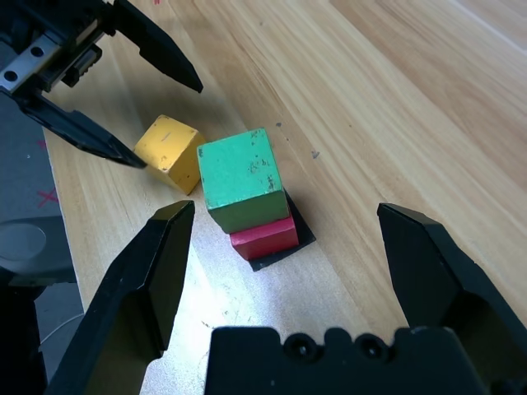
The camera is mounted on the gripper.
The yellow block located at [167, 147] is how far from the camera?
Roughly 24.1 centimeters.

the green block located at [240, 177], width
Probably around 4.0 centimeters.

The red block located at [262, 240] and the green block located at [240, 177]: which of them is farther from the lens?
Farther: the red block

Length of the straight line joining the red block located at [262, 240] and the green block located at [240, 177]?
The distance is about 5.0 centimeters.

